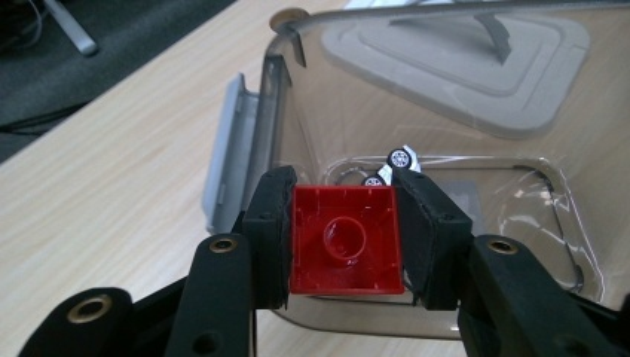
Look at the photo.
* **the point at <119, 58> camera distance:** 135.7 cm
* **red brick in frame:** true
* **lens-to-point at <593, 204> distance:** 24.7 cm
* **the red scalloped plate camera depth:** no red scalloped plate in this image
